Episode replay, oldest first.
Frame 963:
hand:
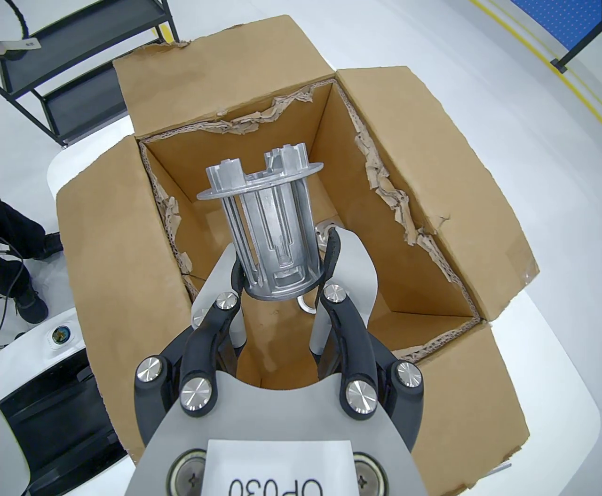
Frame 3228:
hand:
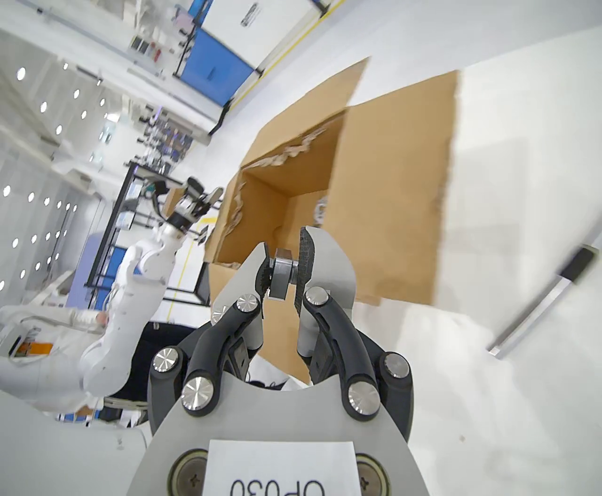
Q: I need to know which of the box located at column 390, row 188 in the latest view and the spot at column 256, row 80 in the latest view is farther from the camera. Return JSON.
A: {"answer": "spot at column 256, row 80 in the latest view"}
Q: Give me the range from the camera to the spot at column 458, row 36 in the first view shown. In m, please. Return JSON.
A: {"answer_m": 1.43}
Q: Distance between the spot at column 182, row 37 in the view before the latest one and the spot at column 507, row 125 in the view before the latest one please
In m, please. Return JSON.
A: {"answer_m": 2.15}
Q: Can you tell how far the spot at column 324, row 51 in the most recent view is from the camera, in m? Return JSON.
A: {"answer_m": 2.12}
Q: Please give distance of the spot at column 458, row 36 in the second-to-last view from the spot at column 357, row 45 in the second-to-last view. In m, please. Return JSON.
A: {"answer_m": 0.83}
